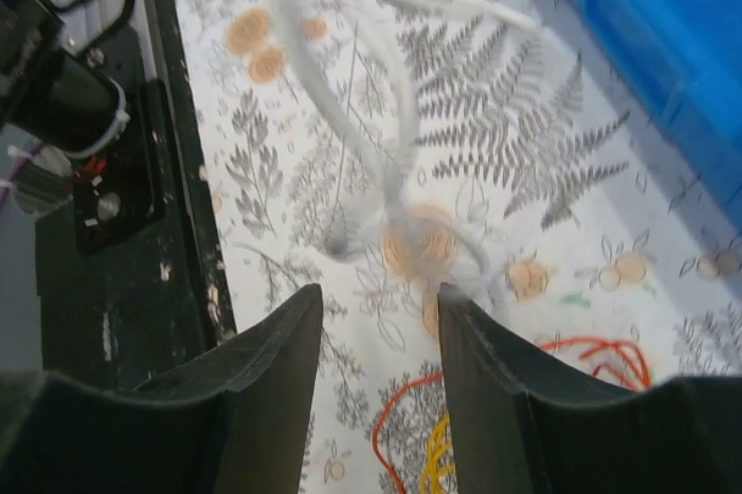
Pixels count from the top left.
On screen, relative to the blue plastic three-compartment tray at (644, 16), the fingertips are lower.
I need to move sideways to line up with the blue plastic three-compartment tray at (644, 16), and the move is 0.103 m to the right.
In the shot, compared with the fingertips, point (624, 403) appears lower.
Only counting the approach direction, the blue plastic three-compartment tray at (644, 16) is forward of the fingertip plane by 0.104 m.
